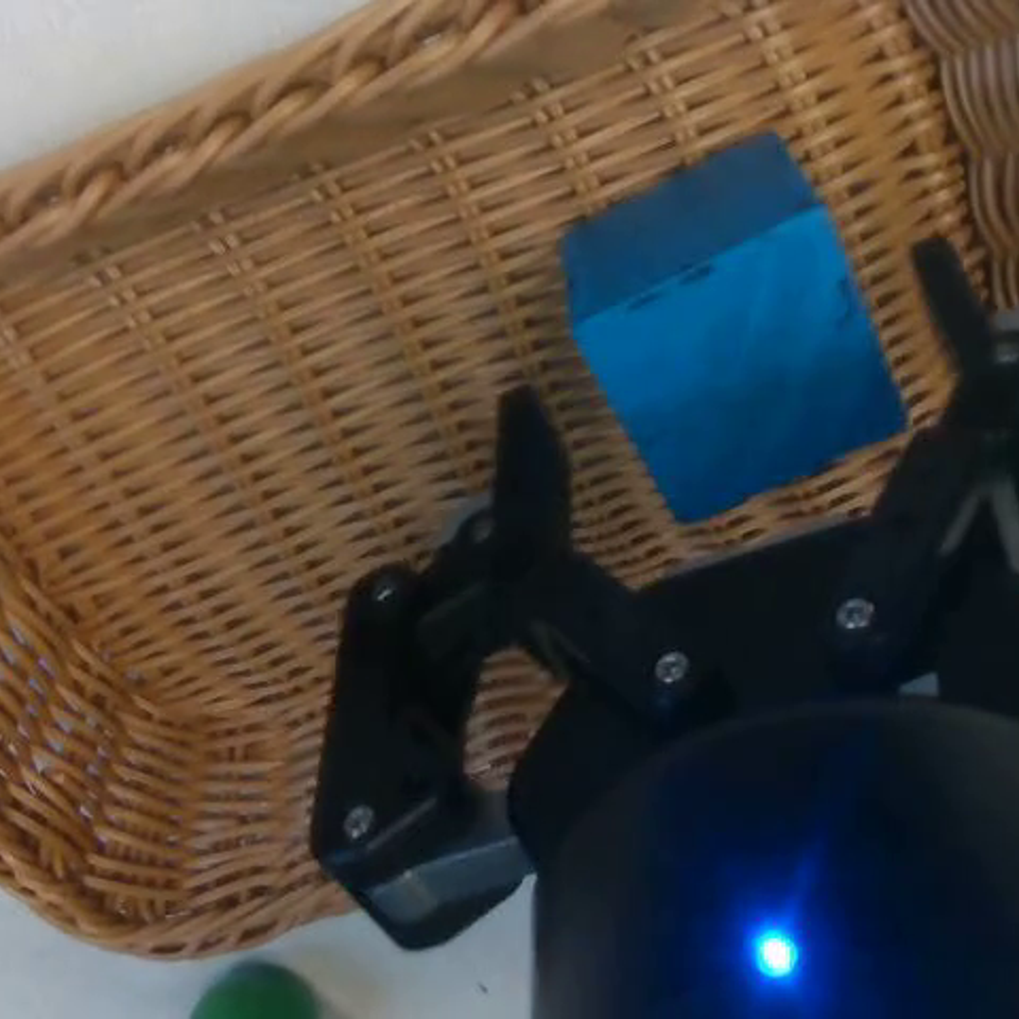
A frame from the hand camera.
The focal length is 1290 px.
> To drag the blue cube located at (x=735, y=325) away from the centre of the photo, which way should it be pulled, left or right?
right
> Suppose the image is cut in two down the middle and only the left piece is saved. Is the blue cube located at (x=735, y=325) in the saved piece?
no
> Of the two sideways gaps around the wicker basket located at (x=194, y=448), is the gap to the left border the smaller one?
yes
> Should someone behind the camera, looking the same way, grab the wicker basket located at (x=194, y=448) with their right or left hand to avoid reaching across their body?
left
